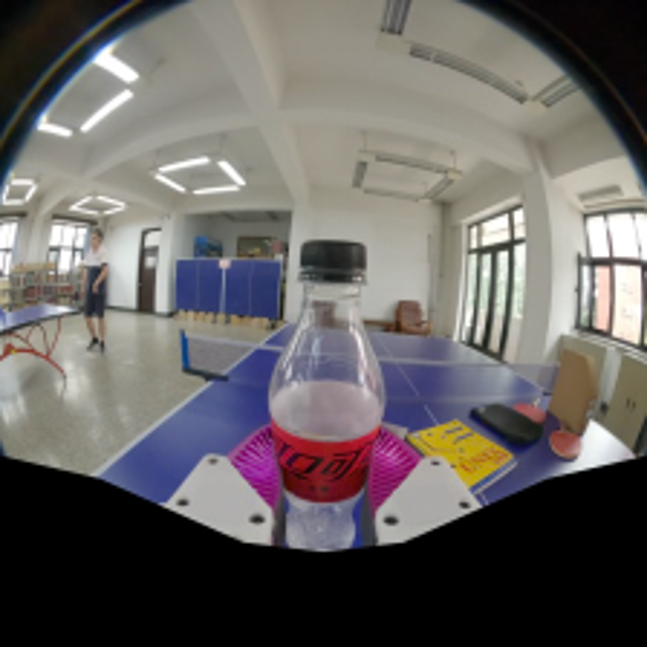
From where this photo was taken, how far away is point <122, 316> in metres?
Answer:
5.31 m
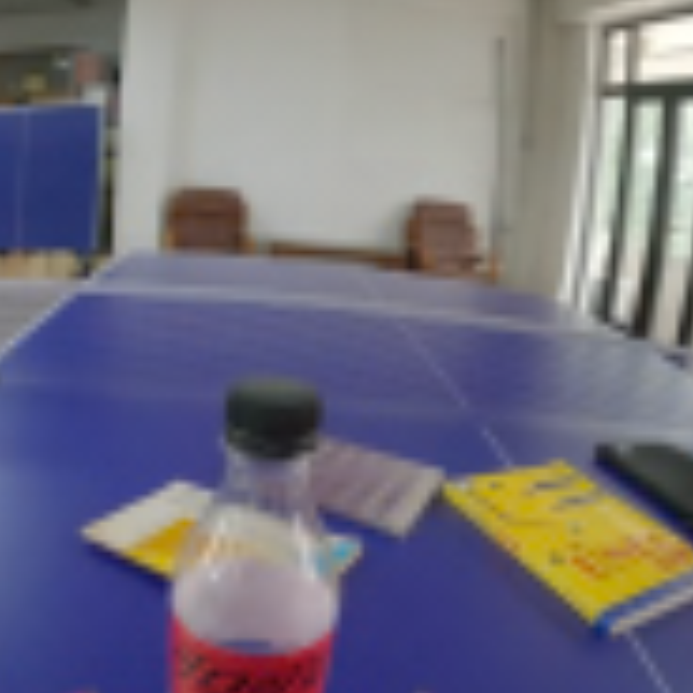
From where this photo was taken, how far away is point <312, 26> in metres?
Answer:
5.63 m
